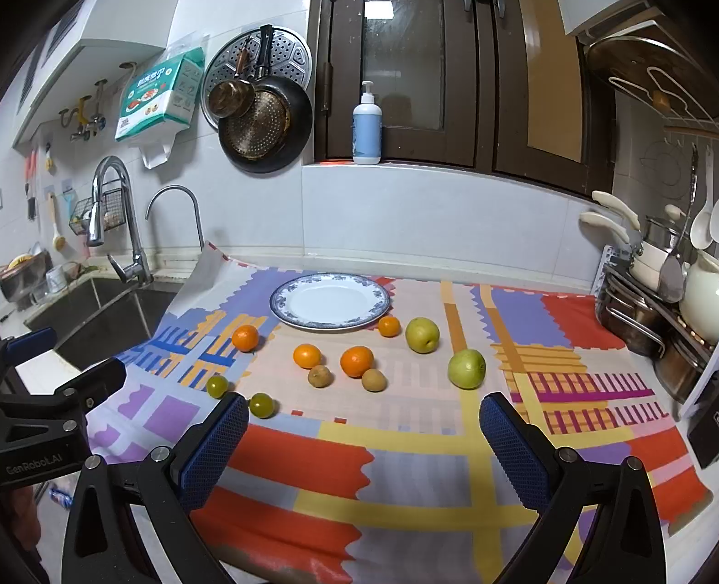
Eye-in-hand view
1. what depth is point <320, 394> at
approx. 31.4 cm
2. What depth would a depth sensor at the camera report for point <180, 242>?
approx. 67.7 cm
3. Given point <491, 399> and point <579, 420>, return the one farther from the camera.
point <579, 420>
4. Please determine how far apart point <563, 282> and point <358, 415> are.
approx. 56.9 cm
